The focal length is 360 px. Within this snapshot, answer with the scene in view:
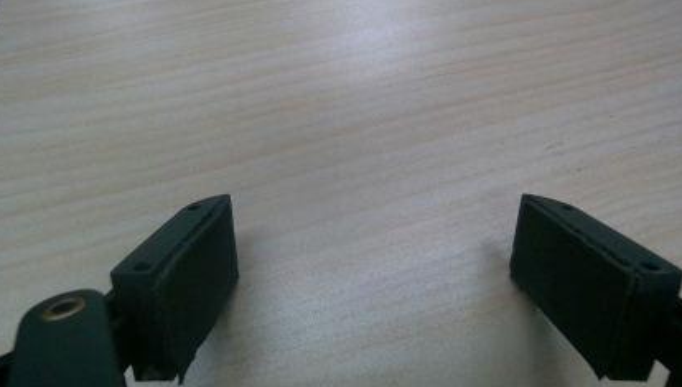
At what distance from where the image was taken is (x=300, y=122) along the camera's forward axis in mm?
129

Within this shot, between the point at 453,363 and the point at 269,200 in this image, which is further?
the point at 269,200

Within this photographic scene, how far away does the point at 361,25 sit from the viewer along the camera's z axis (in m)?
0.155

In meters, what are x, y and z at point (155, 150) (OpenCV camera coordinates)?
(-0.064, -0.015, 0.123)

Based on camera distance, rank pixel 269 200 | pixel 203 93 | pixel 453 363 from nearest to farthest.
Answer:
pixel 453 363, pixel 269 200, pixel 203 93

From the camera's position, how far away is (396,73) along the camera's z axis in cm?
14.1

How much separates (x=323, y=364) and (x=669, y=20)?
202 mm

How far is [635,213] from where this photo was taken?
0.113m

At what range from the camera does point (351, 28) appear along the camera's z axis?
154 millimetres

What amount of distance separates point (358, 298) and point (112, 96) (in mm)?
119

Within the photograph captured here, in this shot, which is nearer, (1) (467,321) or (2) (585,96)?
(1) (467,321)

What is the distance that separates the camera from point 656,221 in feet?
0.366

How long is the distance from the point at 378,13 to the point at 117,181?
125 mm

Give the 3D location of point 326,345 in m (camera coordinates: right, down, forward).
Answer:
(-0.004, 0.040, 0.094)

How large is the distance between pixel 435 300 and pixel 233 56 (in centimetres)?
12.0

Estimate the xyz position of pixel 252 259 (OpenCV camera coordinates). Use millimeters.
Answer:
(-26, 19, 105)

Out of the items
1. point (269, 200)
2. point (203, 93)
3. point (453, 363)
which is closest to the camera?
point (453, 363)

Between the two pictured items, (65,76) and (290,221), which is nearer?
(290,221)

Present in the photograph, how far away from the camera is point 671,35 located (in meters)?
0.153

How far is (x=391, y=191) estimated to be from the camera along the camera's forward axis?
0.116 meters

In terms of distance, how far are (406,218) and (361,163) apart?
2.4 centimetres

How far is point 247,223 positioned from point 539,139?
105 mm

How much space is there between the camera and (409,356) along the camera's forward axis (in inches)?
3.67
